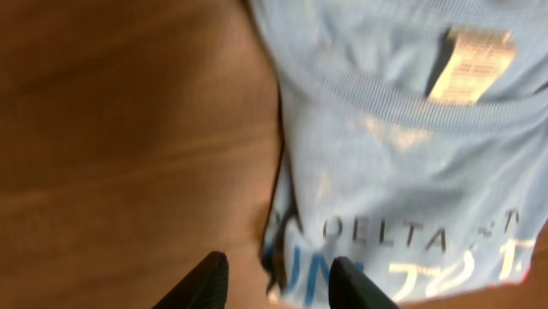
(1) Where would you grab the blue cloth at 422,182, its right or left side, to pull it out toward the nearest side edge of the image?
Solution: right
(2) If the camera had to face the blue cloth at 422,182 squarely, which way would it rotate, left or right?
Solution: right
